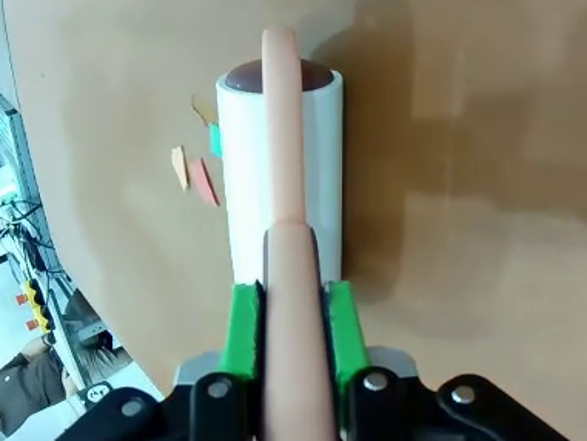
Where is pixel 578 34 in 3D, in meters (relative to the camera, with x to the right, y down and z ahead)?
(0.075, -0.048, 0.128)

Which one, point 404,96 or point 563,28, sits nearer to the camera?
point 563,28

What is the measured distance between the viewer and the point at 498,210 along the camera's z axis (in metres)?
0.168

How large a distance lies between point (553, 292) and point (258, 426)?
0.100 meters

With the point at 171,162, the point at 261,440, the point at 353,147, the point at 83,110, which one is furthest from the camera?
the point at 83,110

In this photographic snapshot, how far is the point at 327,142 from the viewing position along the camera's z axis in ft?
0.615

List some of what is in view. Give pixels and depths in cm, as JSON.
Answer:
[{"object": "lint roller", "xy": [282, 175], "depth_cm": 16.0}, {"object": "scraps", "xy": [201, 171], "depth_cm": 32.0}]

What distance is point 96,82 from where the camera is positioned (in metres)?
0.433

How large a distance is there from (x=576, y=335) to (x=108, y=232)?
0.457m

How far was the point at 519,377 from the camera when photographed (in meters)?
0.181

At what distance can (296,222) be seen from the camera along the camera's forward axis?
6.41 inches

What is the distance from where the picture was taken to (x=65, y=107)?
535 mm

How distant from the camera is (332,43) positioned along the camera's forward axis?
0.668 ft

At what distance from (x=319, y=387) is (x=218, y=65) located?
0.642 feet

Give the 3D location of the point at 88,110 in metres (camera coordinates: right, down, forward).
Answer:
(-0.183, -0.097, 0.469)

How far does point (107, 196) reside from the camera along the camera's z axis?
499 millimetres

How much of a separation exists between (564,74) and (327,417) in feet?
0.351
